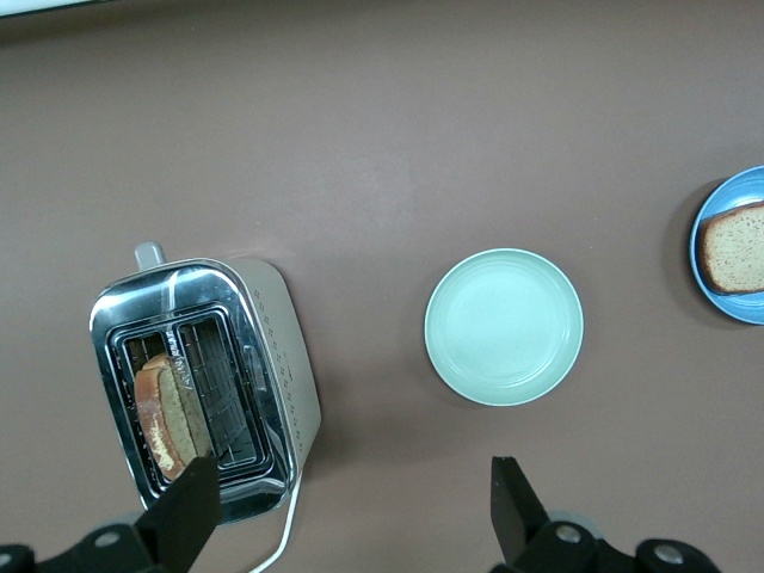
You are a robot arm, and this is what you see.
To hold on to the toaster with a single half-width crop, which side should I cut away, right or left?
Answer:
right
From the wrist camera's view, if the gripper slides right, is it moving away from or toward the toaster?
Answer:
away from
